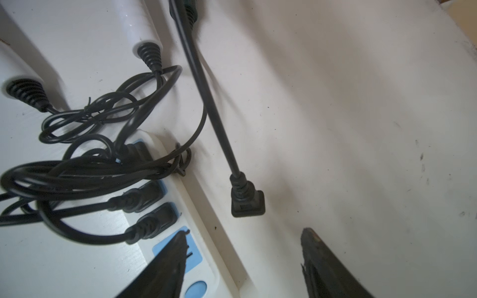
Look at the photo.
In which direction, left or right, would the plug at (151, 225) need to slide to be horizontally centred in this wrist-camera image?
right
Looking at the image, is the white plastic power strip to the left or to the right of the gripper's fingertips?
left
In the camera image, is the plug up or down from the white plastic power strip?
up
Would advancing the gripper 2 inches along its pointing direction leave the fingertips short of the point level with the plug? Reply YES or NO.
NO
